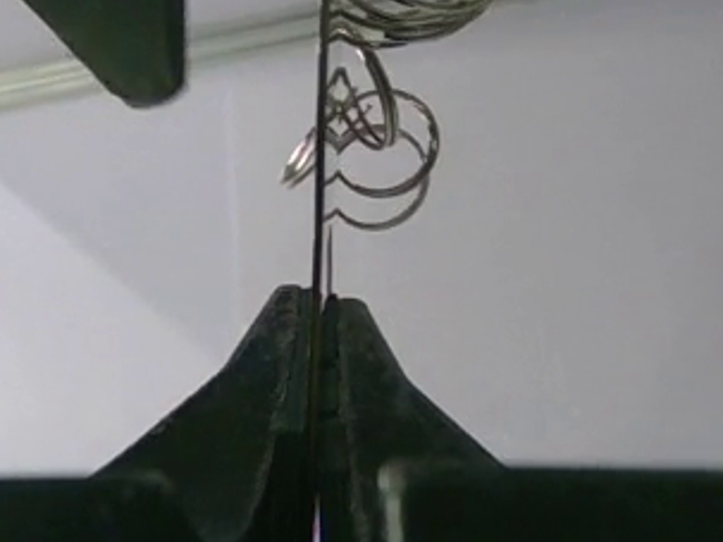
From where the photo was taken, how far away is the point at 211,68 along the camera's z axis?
3.268ft

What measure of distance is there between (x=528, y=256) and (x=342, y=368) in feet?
2.540

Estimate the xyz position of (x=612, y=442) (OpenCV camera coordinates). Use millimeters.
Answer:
(187, 127, 793)

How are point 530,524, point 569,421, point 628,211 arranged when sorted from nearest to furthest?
1. point 530,524
2. point 569,421
3. point 628,211

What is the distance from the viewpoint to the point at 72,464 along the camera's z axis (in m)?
0.856

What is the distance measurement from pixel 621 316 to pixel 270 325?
74.5 centimetres

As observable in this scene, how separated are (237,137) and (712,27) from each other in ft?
1.466

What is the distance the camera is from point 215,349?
882 mm

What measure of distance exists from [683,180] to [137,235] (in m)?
0.481

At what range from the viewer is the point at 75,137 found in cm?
98.4

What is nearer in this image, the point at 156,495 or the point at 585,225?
the point at 156,495

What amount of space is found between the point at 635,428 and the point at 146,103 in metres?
0.663

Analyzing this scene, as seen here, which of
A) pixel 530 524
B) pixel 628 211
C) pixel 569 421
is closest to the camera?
pixel 530 524

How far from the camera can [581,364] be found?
822 mm

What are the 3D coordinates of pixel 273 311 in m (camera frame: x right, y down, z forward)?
(-0.011, 0.005, 0.127)

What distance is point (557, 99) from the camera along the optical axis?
92.5 centimetres

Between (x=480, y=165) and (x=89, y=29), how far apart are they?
2.390ft

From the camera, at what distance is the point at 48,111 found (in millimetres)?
1000

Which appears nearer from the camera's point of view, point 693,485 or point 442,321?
point 693,485

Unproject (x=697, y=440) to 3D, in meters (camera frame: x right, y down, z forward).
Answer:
(0.248, 0.123, 0.782)

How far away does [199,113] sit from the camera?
38.34 inches

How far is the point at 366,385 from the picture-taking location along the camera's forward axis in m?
0.101

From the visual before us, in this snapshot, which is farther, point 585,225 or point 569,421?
point 585,225
